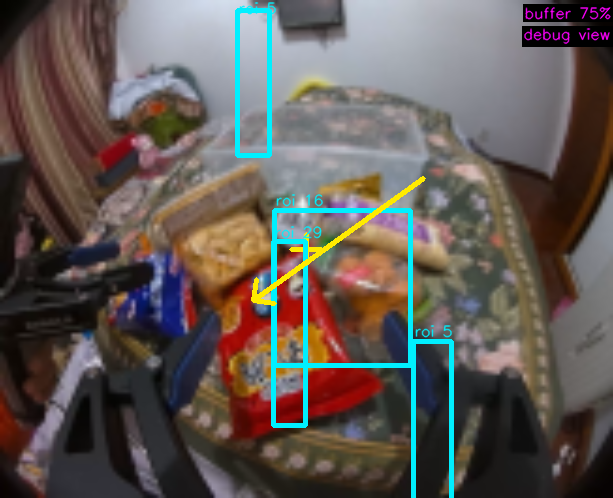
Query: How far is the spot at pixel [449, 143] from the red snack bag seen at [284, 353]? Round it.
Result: 0.61 m.
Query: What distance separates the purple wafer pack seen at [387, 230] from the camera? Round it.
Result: 0.17 m.
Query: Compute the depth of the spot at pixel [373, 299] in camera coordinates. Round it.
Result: 0.14 m.
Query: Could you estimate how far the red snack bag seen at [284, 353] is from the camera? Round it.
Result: 0.13 m.
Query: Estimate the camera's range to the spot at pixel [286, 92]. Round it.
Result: 1.38 m.
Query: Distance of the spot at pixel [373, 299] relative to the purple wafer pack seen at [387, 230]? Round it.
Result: 0.06 m.
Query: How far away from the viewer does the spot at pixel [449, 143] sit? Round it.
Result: 0.46 m.
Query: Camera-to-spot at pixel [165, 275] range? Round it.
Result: 0.17 m.
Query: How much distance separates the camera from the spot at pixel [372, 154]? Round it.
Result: 0.20 m.
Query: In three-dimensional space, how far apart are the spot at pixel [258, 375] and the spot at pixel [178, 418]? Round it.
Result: 0.08 m.
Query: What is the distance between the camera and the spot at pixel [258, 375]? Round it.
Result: 0.12 m.
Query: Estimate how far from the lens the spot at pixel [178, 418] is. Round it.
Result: 0.13 m.
